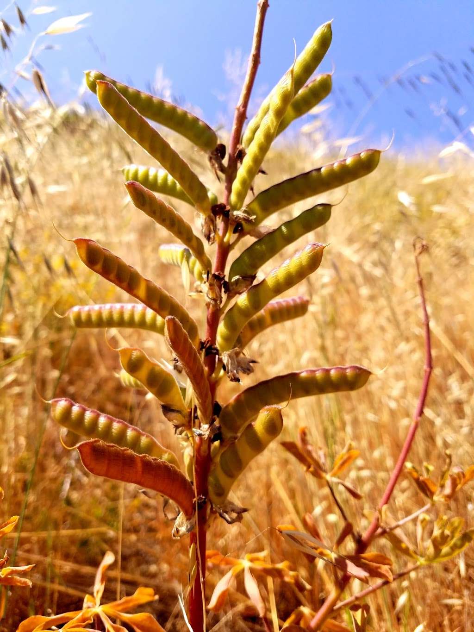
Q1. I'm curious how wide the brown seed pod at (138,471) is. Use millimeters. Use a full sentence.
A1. The true width of the brown seed pod at (138,471) is 8 mm.

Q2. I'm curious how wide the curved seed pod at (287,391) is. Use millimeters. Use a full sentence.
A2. The true width of the curved seed pod at (287,391) is 8 mm.

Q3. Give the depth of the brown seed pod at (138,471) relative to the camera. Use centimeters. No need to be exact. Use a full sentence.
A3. Seen from the camera, the brown seed pod at (138,471) lies at a depth of 20 cm.

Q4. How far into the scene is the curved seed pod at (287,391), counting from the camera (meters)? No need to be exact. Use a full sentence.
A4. The curved seed pod at (287,391) sits 0.23 m from the camera.

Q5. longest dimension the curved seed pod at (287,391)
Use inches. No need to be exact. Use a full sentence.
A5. Along its longest axis, the curved seed pod at (287,391) measures 2 in.

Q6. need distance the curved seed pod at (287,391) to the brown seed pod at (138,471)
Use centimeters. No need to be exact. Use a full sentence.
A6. A string stretched from the curved seed pod at (287,391) to the brown seed pod at (138,471) would measure 6 cm.

